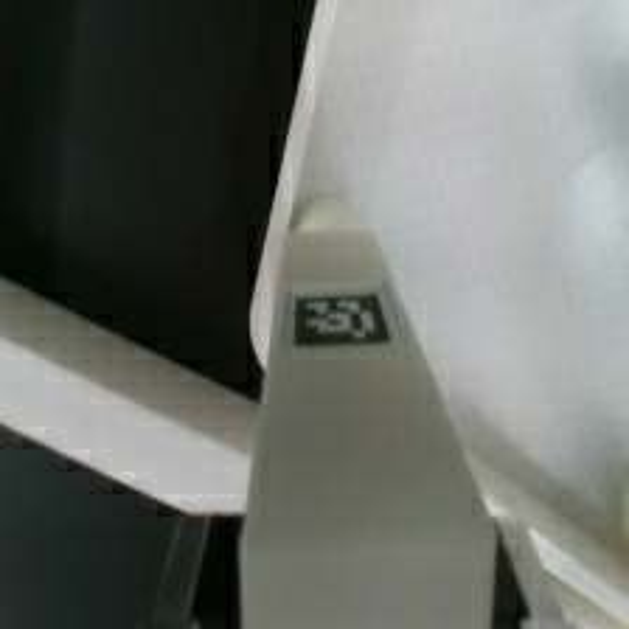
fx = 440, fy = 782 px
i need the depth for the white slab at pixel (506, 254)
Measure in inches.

Approximately 7.5 inches

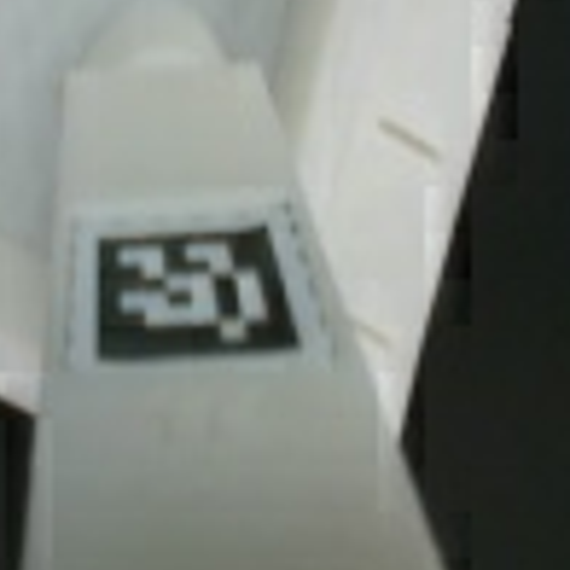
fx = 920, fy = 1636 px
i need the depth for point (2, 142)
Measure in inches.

Approximately 6.8 inches

